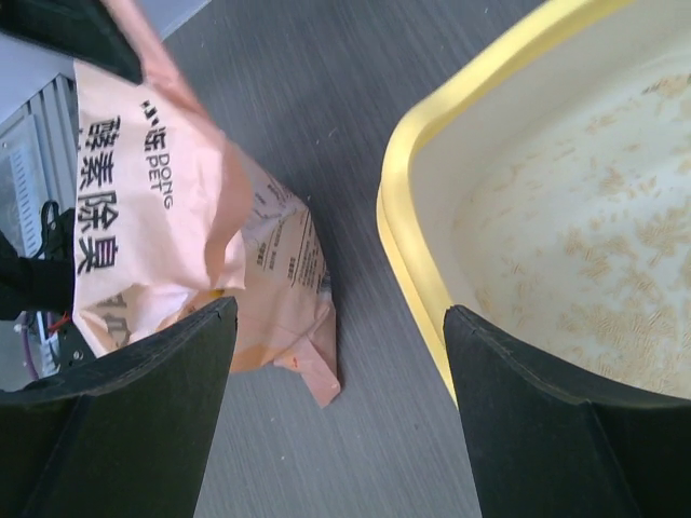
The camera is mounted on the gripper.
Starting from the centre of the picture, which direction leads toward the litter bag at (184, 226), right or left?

left

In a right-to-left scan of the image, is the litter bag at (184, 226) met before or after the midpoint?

after

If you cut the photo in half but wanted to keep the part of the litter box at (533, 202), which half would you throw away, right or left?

left

